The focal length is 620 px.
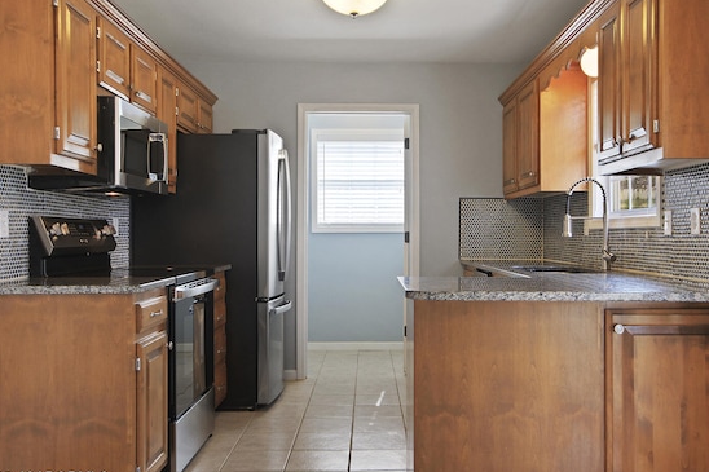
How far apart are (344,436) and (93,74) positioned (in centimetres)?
223

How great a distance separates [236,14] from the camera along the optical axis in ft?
12.5

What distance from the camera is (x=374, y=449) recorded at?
3.21 meters

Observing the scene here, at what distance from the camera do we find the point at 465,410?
2.14m

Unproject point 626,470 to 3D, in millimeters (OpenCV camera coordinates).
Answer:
(941, 809, 2111)

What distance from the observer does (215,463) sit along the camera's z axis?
9.96 ft

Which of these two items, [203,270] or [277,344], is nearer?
[203,270]

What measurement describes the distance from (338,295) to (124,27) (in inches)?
136

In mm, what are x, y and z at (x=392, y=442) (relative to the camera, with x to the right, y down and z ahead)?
(204, 1102, 3298)

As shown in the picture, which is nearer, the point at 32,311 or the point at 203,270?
the point at 32,311

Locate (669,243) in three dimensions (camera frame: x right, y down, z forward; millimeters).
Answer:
(1440, 36, 2770)

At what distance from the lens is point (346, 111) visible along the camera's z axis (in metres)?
4.81

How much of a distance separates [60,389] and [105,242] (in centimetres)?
123

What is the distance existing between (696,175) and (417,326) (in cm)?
140

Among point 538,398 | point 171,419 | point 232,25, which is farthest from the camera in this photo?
point 232,25

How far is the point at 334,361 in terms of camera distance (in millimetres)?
5500

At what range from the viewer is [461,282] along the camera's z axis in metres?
2.44

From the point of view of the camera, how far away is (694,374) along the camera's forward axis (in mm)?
2099

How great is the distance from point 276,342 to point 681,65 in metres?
2.94

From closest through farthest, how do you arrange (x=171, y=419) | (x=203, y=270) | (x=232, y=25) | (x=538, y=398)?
(x=538, y=398) < (x=171, y=419) < (x=203, y=270) < (x=232, y=25)

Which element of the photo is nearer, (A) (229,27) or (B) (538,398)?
(B) (538,398)

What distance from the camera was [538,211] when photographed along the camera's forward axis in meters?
4.82

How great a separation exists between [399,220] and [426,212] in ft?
3.86
